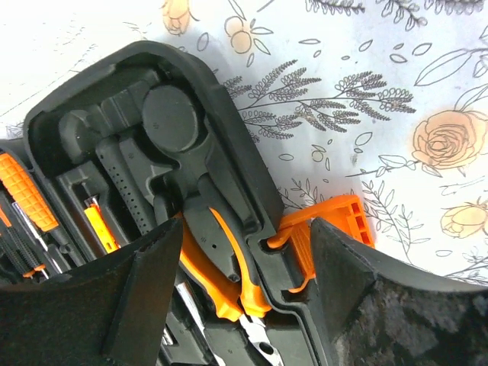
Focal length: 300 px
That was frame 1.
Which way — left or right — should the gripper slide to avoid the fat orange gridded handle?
right
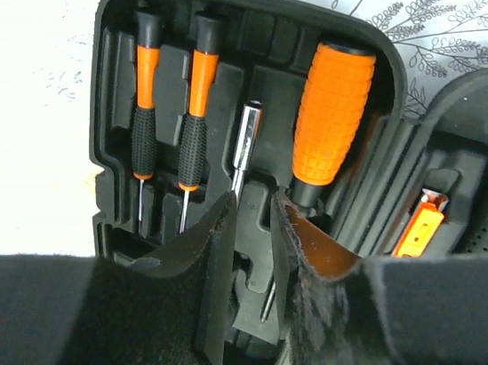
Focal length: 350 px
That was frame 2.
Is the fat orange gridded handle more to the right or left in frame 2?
right
